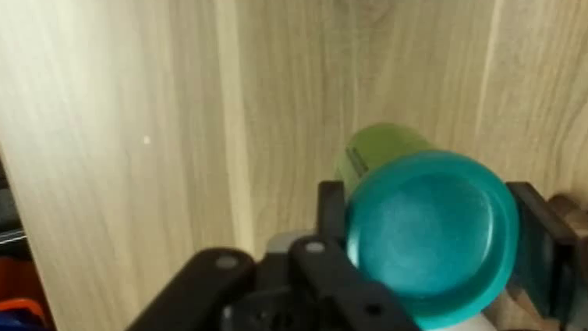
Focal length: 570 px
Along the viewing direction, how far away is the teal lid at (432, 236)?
154mm

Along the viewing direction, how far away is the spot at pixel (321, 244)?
125mm

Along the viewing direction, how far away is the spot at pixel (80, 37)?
287mm

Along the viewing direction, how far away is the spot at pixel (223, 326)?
108mm

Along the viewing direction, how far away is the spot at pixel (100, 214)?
345mm

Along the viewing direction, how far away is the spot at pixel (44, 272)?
357mm

